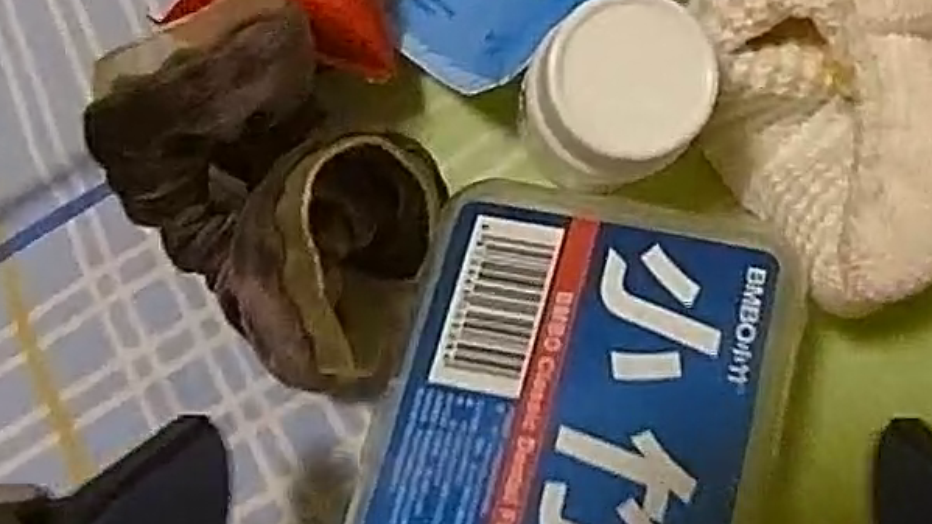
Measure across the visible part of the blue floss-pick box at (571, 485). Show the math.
Real size ~ 5.3 cm
Opposite edges: (366, 444), (751, 522)
Size in pixels = sqrt((751 - 366)**2 + (522 - 444)**2) = 393 px
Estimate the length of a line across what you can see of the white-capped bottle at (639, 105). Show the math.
Real size ~ 2.5 cm
Opposite edges: (558, 24), (685, 151)
Size in pixels = sqrt((685 - 558)**2 + (151 - 24)**2) = 180 px
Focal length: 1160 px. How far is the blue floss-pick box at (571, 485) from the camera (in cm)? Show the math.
Depth = focal length * real size / size in pixels = 1160 * 5.3 / 393 = 15.6 cm
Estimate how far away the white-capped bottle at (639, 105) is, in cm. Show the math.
Depth = focal length * real size / size in pixels = 1160 * 2.5 / 180 = 16.1 cm
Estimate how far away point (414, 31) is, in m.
0.217
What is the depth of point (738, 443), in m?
0.152
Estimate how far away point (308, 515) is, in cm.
18.0
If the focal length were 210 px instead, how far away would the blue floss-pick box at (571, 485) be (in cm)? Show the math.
Depth = focal length * real size / size in pixels = 210 * 5.3 / 393 = 2.8 cm
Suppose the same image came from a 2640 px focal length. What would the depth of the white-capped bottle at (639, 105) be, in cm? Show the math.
Depth = focal length * real size / size in pixels = 2640 * 2.5 / 180 = 36.7 cm
